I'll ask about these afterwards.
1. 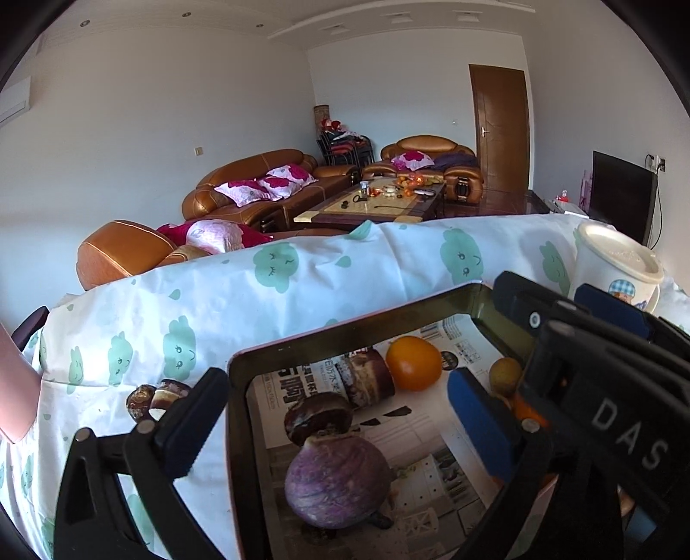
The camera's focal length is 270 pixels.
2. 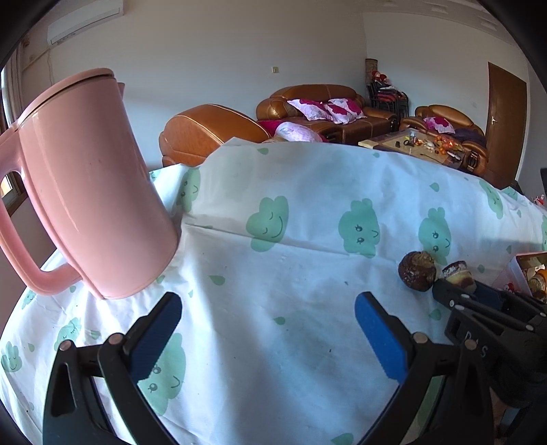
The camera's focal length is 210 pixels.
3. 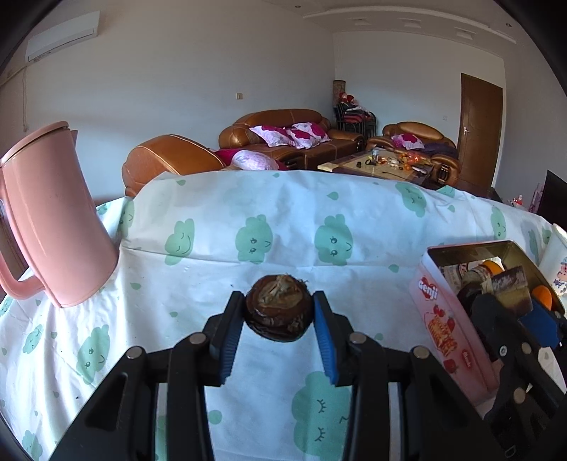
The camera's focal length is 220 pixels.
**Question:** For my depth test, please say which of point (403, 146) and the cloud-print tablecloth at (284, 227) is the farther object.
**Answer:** point (403, 146)

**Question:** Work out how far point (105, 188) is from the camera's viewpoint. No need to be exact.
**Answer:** 1.6 m

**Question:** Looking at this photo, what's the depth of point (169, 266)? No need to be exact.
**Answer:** 0.2 m

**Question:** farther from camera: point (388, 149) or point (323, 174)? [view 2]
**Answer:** point (388, 149)

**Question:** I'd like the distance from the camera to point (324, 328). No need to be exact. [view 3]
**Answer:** 0.1 m

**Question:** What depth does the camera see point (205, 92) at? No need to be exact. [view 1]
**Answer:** 2.0 m

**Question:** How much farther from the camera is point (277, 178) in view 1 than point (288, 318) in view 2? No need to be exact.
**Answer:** 2.4 m

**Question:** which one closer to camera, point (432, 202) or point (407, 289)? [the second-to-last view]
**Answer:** point (407, 289)

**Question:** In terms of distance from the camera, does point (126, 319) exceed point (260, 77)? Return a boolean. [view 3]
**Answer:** false

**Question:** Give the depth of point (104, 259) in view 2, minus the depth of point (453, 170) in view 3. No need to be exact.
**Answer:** -2.1 m

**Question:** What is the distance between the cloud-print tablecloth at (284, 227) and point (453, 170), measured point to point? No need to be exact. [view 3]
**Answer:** 3.3 m

